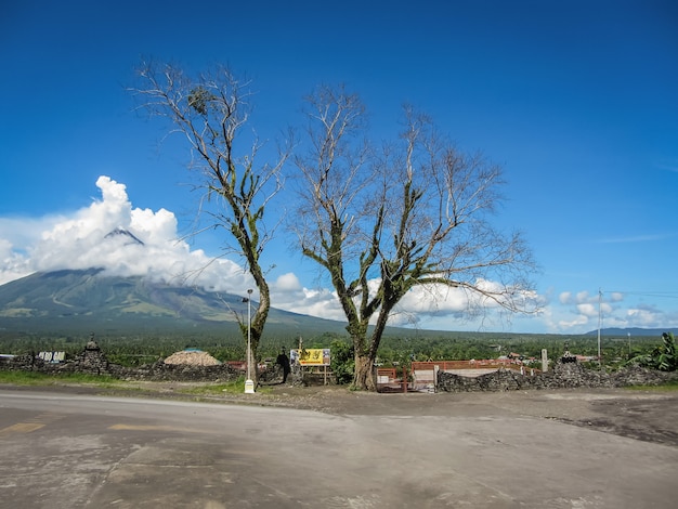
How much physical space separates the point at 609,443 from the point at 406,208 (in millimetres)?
13028

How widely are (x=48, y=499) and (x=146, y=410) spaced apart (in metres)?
8.94

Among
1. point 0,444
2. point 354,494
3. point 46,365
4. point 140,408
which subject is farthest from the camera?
point 46,365

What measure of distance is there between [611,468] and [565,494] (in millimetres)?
2191

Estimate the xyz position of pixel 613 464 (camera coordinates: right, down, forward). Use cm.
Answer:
(519, 396, 1094)

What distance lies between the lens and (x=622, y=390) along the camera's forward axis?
22922 millimetres

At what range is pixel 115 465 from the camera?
29.6 feet

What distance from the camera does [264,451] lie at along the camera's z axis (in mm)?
10922

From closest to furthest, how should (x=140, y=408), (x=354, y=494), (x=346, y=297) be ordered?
(x=354, y=494), (x=140, y=408), (x=346, y=297)

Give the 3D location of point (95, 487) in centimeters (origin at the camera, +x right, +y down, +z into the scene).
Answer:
(-328, 315, 782)

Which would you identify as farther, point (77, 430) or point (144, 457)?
point (77, 430)

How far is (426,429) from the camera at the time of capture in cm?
1427

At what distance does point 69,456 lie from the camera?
9.58m

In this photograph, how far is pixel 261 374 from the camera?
96.3 ft

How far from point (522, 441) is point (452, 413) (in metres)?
4.65

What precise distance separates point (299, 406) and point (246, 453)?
28.8 ft

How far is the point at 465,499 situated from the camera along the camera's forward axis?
8.42 m

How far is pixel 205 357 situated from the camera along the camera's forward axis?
146 ft

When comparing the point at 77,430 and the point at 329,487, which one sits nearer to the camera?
the point at 329,487

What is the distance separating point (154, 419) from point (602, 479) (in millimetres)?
10040

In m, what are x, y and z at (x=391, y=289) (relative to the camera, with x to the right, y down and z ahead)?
(2.18, 1.46, 24.02)

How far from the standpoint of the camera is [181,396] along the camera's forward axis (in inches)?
838

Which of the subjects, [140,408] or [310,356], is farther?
[310,356]
